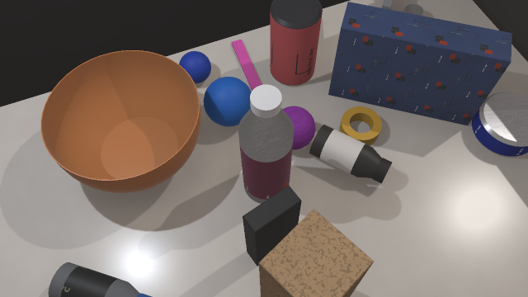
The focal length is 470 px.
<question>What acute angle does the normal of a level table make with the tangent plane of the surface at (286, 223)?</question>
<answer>About 0°.</answer>
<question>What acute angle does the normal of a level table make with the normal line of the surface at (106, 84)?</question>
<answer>About 70°.</answer>
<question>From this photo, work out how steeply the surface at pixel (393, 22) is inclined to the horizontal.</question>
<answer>About 0°.</answer>
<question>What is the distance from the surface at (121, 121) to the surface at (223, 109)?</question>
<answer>About 15.0 cm.</answer>
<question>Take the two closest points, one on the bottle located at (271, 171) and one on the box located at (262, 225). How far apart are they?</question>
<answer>About 3.3 cm.</answer>
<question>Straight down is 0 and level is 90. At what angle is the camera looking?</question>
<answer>About 30°.</answer>
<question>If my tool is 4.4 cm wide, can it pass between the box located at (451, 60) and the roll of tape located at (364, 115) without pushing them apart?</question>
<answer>No.</answer>
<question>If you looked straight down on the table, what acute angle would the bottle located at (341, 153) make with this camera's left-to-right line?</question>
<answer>About 30°.</answer>
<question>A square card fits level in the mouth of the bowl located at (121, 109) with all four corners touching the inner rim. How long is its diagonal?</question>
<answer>About 18.0 cm.</answer>
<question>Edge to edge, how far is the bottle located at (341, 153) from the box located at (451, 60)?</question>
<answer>About 6.9 cm.</answer>
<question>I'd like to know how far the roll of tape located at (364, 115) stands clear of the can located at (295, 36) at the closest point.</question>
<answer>About 7.9 cm.</answer>
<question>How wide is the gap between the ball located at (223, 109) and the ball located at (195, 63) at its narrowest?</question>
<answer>About 2.9 cm.</answer>
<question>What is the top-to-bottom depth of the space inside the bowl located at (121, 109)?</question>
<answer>About 9.0 cm.</answer>
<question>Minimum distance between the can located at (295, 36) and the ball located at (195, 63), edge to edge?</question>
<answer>About 8.5 cm.</answer>
